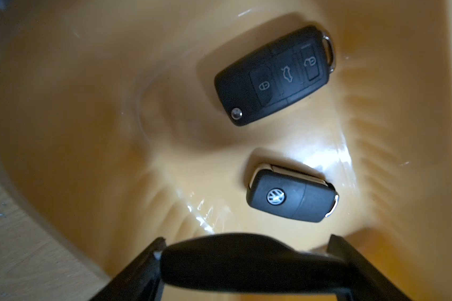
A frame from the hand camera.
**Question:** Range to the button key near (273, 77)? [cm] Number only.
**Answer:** 9.8

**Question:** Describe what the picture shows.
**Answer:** Two black car key fobs lie in a shiny yellowish-orange container, with part of a black gripper visible at the bottom edge.

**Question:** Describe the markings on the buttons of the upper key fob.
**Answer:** The buttons have light-coloured padlock and car symbols.

